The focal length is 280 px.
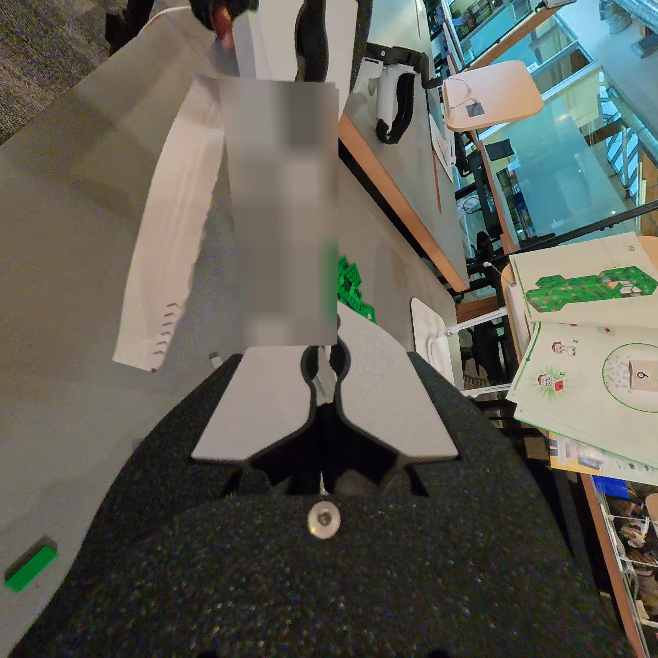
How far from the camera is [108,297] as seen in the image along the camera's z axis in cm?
18.4

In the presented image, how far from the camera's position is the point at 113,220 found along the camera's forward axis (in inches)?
7.78

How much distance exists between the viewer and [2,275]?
15.1 centimetres

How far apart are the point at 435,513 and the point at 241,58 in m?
0.180

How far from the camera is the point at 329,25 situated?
14.0 cm

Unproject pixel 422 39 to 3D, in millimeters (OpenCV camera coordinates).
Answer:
(451, -1404, 1339)

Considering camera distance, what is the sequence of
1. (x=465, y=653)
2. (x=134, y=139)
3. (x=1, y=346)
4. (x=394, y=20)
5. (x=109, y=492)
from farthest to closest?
(x=394, y=20) > (x=134, y=139) > (x=1, y=346) > (x=109, y=492) > (x=465, y=653)

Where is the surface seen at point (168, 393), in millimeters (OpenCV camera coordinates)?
(-114, 46, 196)

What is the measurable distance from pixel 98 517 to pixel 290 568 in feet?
0.133

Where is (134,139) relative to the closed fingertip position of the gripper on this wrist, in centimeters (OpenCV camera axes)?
(-15.6, -14.4, 7.9)

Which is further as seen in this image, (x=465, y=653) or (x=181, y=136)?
(x=181, y=136)

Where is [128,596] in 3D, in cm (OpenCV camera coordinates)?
(-3.0, 4.0, 4.1)

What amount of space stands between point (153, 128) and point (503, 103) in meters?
0.995

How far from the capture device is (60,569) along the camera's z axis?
14.0 cm

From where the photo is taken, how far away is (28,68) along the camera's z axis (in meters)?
0.785

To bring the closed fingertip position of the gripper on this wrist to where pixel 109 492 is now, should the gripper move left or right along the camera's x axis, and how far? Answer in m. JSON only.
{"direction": "left", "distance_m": 0.045}

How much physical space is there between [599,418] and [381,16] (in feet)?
3.617

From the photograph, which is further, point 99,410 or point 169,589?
point 99,410

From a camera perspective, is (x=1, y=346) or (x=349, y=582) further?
(x=1, y=346)

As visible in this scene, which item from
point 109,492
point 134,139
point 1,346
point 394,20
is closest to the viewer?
point 109,492

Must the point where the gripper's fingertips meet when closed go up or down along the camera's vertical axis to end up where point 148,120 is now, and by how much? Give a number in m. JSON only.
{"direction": "up", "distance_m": 0.169}

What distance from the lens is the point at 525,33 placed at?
424.1 centimetres

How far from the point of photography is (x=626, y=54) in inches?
168.13

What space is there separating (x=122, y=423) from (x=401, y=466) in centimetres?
18.5

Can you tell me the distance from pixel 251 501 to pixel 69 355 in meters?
0.178

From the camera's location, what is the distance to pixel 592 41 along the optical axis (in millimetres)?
4678

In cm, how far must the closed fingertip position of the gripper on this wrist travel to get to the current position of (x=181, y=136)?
13.3
